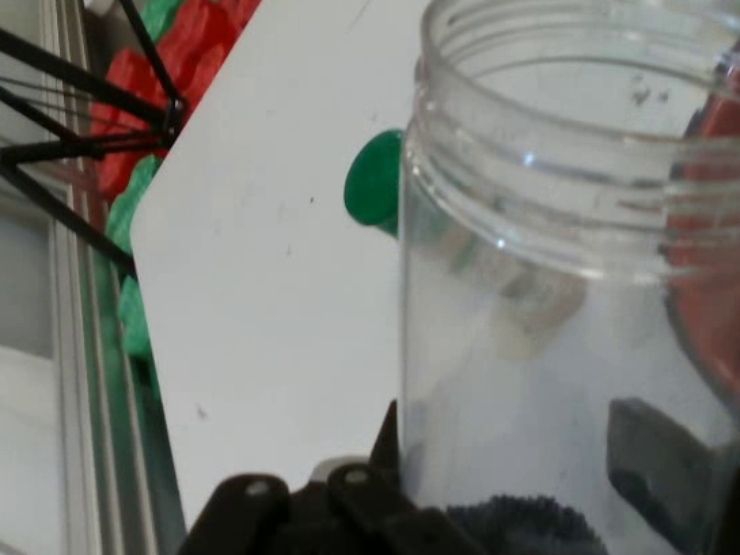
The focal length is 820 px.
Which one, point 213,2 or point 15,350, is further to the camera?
point 213,2

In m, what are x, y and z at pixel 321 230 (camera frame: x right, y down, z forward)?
(-0.031, -0.030, 0.512)

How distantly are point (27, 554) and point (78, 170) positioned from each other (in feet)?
1.918

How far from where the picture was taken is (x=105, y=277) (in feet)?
3.142

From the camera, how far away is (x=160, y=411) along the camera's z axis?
32.99 inches

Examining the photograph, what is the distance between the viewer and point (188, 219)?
68.5 centimetres

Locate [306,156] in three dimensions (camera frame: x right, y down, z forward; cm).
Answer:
(-4.4, -8.3, 56.2)

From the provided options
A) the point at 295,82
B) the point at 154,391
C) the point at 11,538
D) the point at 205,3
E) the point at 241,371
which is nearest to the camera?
the point at 241,371

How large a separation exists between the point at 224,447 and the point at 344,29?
0.979 ft

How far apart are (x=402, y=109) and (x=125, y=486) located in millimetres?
424

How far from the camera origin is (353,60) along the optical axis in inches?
21.88

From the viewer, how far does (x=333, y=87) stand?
565 mm

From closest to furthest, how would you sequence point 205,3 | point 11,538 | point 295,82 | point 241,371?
point 241,371, point 295,82, point 11,538, point 205,3

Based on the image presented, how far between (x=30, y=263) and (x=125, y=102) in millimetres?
259

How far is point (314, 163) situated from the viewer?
1.805ft

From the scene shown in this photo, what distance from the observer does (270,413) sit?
485 millimetres

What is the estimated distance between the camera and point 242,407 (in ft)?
1.687

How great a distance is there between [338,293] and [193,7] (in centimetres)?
70.1

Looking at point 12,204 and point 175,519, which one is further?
point 12,204

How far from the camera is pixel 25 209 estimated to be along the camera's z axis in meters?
1.090

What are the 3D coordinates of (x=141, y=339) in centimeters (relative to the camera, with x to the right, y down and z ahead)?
(-23.2, 6.4, 83.6)

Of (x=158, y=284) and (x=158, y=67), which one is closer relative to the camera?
(x=158, y=284)

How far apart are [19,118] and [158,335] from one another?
64.1 cm
